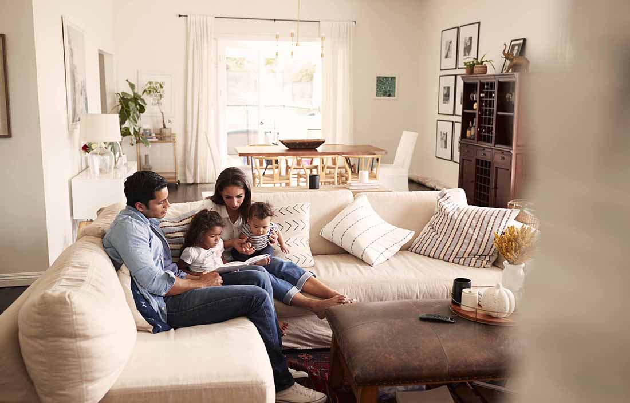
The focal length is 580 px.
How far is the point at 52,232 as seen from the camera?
4527 mm

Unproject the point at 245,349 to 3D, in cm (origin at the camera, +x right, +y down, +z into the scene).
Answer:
(-27, 57, 223)

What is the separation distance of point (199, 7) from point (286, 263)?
667 cm

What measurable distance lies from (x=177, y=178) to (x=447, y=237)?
6183mm

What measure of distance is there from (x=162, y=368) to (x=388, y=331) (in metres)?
0.92

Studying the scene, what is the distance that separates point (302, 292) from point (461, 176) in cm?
489

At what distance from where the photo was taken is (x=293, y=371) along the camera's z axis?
294cm

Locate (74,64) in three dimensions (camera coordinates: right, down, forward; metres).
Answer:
(-2.20, -1.25, 5.32)

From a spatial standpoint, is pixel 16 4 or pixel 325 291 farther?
pixel 16 4

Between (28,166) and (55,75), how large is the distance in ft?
2.92

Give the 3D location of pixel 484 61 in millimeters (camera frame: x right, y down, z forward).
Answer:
(2109, -1739, 7234)

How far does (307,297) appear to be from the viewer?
3131 millimetres

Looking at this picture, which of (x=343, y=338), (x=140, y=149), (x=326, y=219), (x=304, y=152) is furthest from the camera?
(x=140, y=149)

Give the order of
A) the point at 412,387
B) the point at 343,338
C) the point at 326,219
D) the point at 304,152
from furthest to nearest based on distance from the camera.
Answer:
1. the point at 304,152
2. the point at 326,219
3. the point at 412,387
4. the point at 343,338

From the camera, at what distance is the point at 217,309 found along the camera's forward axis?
2623 millimetres

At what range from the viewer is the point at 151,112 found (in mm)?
8938

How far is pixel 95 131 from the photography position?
4957 mm

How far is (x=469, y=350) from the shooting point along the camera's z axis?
7.53ft

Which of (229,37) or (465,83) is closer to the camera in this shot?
(465,83)

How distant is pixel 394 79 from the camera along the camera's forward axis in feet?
31.8

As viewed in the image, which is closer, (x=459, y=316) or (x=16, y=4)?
(x=459, y=316)

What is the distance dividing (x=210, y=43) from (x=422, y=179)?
13.0 feet

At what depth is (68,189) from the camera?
498cm
